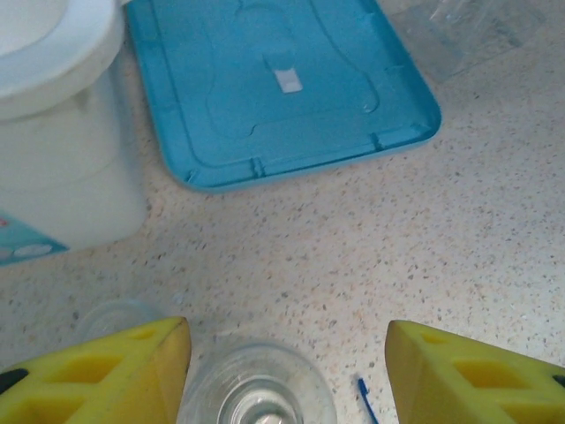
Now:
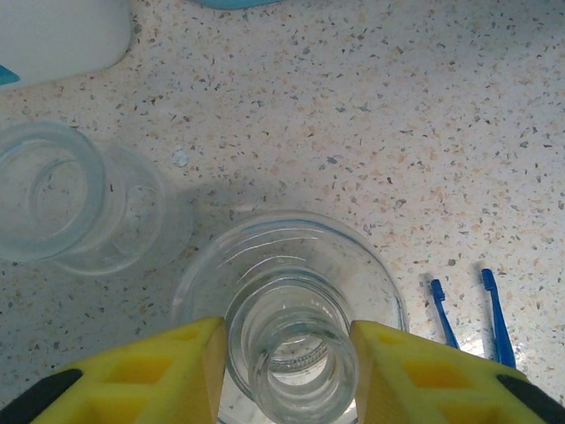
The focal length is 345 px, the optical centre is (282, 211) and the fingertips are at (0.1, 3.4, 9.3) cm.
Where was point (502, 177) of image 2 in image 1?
[399, 300]
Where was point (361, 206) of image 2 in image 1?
[306, 327]
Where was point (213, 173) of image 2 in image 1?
[201, 308]
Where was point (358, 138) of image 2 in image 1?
[302, 278]
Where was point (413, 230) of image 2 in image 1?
[343, 343]
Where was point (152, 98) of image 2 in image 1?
[158, 255]
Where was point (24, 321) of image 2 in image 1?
out of view
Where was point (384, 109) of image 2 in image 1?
[317, 257]
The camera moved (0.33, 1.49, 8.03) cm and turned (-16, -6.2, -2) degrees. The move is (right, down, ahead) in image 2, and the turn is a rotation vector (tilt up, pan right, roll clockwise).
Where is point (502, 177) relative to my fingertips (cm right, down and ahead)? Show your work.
In image 1: (399, 300)
Lens distortion: small
With the camera's turn undone = (399, 300) rotated by (16, 6.2, 2) degrees = (436, 208)
Parallax in x = 436 − 502 = -66 px
Pixels from centre = 436 − 282 = 154 px
Depth = (focal length × move right − pixels from centre × move ahead) / parallax = (345 × 0.33 − 154 × 8.03) / (-66) = (113.85 − 1236.62) / (-66) = -1122.77 / (-66) = 17.0 cm
Right of the camera ≈ 11.0 cm
Down from the camera ≈ -1.7 cm
Offset = (right, down, depth) − fingertips = (11.0, -1.7, 17.0) − (0.1, 3.4, 9.3) = (10.9, -5.1, 7.7) cm
Between the fingers? no
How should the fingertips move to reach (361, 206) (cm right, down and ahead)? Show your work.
In image 1: (306, 327)
Lens distortion: small
With the camera's turn undone = (306, 327) rotated by (16, 6.2, 2) degrees = (340, 229)
Parallax in y = 229 − 206 = 23 px
Pixels from centre = 229 − 211 = 18 px
Depth = (focal length × move down − pixels from centre × move ahead) / parallax = (345 × 1.49 − 18 × 8.03) / 23 = (514.05 − 144.54) / 23 = 369.51 / 23 = 16.1 cm
Right of the camera = (x − centre x) × depth / focal length = (361 − 282) × 16.1 / 345 = 3.7 cm
Down from the camera = (y − centre y) × depth / focal length = (206 − 211) × 16.1 / 345 = -0.2 cm
Offset = (right, down, depth) − fingertips = (3.7, -0.2, 16.1) − (0.1, 3.4, 9.3) = (3.6, -3.6, 6.8) cm
Between the fingers? no
